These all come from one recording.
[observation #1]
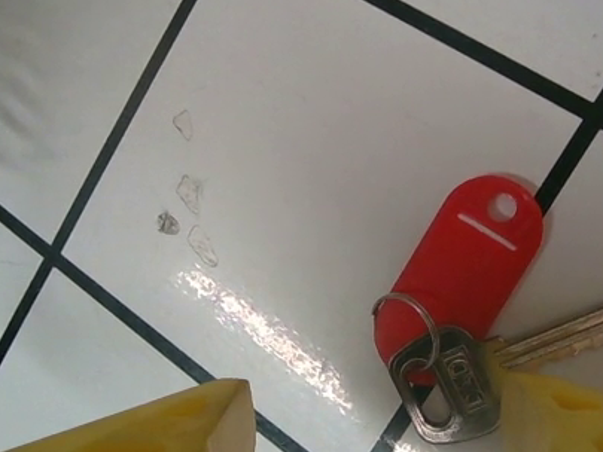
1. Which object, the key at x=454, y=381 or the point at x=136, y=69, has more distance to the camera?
The point at x=136, y=69.
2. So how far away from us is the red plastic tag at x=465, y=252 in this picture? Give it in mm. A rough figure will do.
Approximately 123 millimetres.
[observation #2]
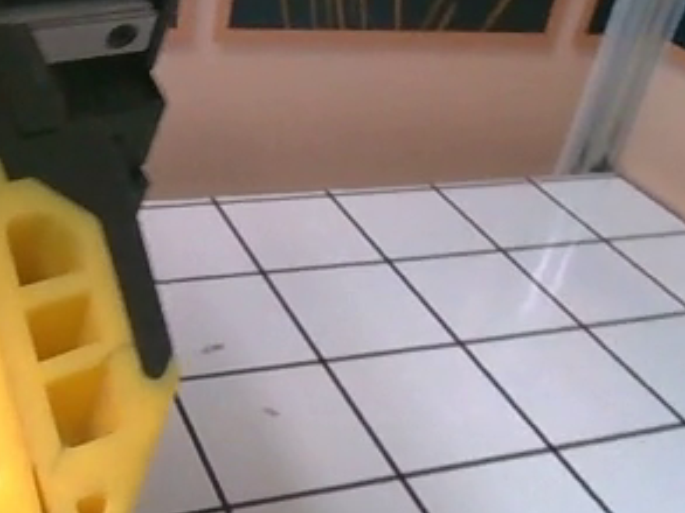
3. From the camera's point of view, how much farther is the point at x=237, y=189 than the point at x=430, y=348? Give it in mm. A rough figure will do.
Approximately 197 millimetres.
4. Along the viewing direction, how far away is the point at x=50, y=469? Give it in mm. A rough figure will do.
Approximately 119 millimetres.
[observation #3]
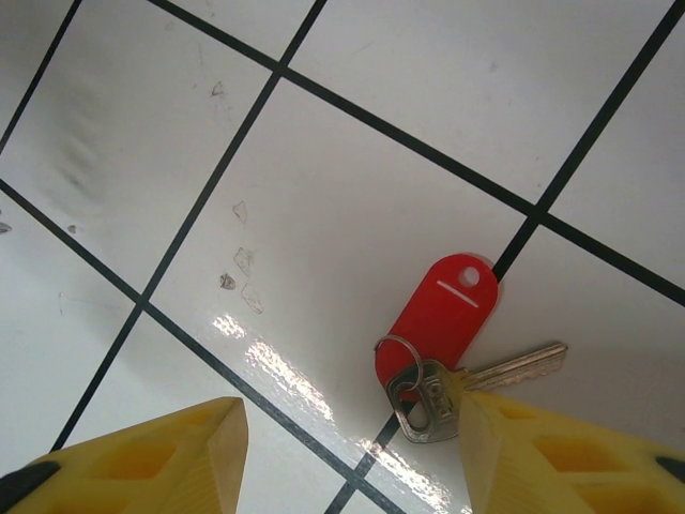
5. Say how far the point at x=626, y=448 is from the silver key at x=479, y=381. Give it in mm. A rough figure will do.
Approximately 61 millimetres.
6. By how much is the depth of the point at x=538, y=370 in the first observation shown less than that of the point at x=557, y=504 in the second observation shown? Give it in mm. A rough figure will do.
390 millimetres.
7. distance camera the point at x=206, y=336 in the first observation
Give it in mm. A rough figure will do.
Approximately 150 millimetres.
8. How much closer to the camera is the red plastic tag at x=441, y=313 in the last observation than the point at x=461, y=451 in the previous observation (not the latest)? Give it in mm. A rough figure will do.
404 millimetres.
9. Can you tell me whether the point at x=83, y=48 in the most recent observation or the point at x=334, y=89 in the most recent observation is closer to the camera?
The point at x=334, y=89 in the most recent observation.
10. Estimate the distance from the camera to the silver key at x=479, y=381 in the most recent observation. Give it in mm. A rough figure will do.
Approximately 125 millimetres.
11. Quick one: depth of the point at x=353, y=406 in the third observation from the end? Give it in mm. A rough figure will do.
Approximately 136 millimetres.
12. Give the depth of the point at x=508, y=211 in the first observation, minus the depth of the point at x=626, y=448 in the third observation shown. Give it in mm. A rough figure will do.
56 millimetres.
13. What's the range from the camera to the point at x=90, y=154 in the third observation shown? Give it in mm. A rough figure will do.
Approximately 169 millimetres.
